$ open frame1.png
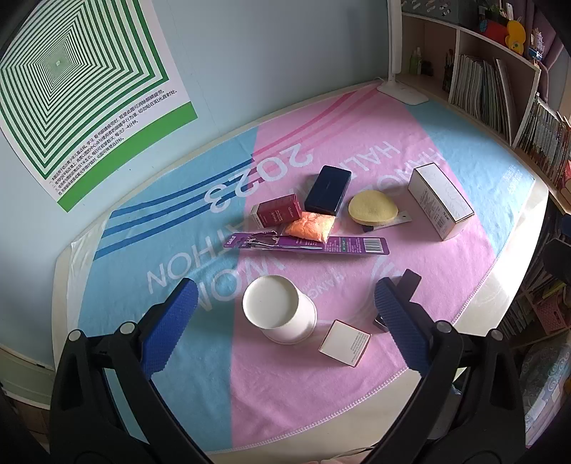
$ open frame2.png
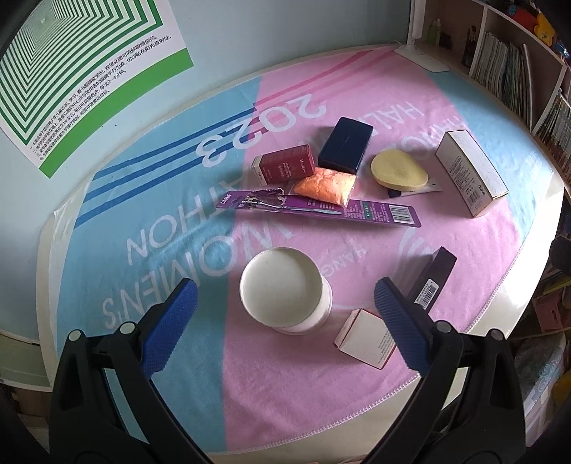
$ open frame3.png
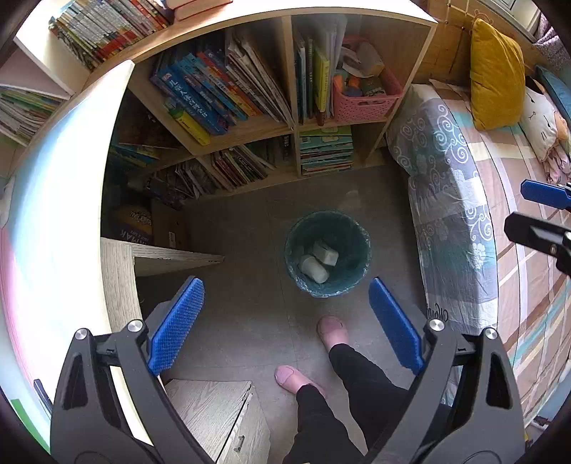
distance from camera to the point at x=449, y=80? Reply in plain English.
The depth is 0.486 m.
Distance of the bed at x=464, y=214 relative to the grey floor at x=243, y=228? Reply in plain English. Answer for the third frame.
~0.793 m
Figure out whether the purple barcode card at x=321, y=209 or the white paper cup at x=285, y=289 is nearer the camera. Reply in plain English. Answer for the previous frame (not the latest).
It's the white paper cup.
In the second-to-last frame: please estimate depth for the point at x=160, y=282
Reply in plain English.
0.232 m, roughly.
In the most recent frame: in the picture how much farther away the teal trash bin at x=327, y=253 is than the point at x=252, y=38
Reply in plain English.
About 0.424 m further away.
